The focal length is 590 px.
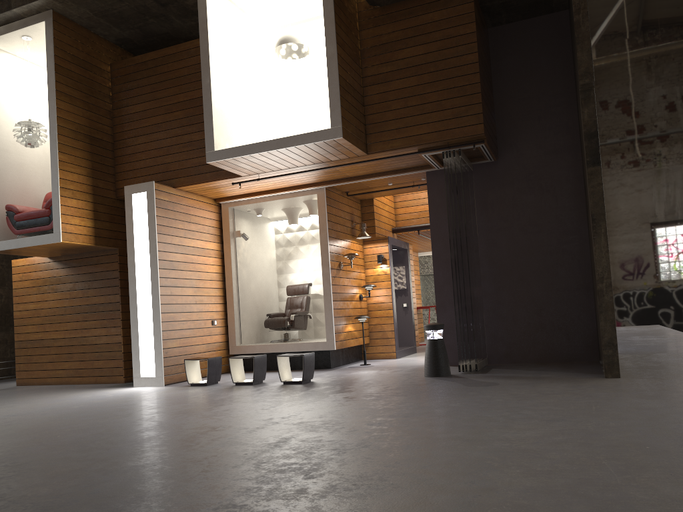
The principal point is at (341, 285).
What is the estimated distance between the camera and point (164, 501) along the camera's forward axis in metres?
2.93

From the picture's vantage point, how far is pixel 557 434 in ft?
12.7

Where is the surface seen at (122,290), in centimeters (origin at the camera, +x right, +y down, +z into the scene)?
(-362, 8, 977)

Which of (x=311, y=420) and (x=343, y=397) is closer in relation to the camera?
(x=311, y=420)

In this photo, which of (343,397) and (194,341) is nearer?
(343,397)

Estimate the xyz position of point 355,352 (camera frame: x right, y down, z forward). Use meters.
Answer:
(0.25, 1.24, 10.94)

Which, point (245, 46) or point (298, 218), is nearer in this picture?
point (245, 46)

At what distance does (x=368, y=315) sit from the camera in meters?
11.3

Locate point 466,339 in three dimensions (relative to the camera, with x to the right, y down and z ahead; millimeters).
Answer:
(1686, 721, 7964)

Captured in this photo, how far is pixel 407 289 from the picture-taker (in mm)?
12307

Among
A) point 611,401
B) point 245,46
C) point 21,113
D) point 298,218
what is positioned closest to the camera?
point 611,401

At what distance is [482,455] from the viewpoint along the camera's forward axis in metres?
3.45

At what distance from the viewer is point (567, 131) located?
27.9ft

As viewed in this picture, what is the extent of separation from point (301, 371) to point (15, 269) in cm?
556

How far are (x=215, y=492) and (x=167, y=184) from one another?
724 centimetres

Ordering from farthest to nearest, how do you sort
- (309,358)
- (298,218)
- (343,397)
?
(298,218)
(309,358)
(343,397)

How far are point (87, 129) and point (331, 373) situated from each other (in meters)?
5.43

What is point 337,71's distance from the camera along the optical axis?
7338mm

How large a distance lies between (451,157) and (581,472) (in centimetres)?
572

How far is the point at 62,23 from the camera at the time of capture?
9038 mm

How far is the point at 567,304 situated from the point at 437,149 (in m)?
2.92

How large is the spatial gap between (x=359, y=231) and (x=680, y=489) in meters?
8.90

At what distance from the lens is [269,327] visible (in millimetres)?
10837
